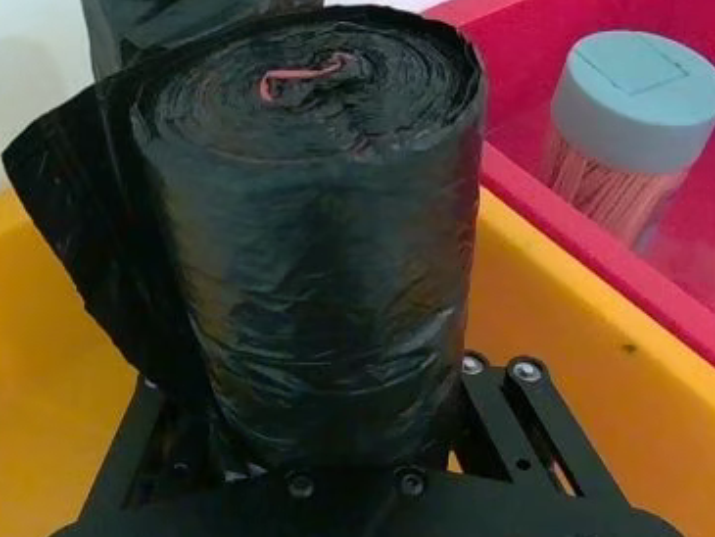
From the camera's viewpoint, is the surface at column 586, row 477 closer in than the garbage bag at column 316, row 259? True or false?
Answer:
False.
For the surface at column 404, row 341 and the surface at column 216, row 169, which is farther from the camera?
Answer:
surface at column 404, row 341
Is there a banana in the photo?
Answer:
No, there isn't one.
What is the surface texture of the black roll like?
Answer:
It is shiny, thin plastic with many wrinkles and creases.
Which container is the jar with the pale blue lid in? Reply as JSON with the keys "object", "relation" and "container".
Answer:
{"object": "jar with pale blue lid", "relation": "in", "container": "red bin"}
